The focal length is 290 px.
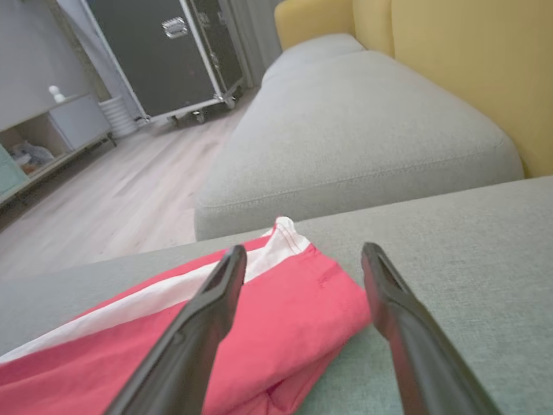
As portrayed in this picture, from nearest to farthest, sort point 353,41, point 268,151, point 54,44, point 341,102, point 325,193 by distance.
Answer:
point 325,193 < point 268,151 < point 341,102 < point 353,41 < point 54,44

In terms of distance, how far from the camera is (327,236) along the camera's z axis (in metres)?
0.275

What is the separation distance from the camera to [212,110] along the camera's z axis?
284.1 centimetres

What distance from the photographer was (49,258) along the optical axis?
1308 millimetres

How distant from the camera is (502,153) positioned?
40.8cm

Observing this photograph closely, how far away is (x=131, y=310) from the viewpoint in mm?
215

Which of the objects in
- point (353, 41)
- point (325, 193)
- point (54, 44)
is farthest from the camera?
point (54, 44)

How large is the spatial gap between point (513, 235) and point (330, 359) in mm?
180

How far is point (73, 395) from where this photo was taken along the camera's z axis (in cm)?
17.1

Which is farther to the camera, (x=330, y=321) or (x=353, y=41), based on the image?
(x=353, y=41)

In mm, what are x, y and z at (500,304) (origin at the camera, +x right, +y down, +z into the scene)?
(142, 61, 164)

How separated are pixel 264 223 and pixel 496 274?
1.117ft

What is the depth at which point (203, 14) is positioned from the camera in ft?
7.736

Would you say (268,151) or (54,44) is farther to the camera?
(54,44)

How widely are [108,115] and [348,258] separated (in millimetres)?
3261

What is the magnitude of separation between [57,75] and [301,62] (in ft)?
8.230

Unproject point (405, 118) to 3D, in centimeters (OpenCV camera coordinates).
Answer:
(22.9, -15.7, 50.1)

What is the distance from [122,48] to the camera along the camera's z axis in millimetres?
2292

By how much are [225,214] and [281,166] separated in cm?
12.5

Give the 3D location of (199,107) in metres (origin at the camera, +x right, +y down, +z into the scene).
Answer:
(-0.632, -0.823, 2.498)

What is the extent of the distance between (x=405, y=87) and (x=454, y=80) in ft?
0.391

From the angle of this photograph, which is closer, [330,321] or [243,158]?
[330,321]

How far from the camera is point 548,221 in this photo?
0.215 metres
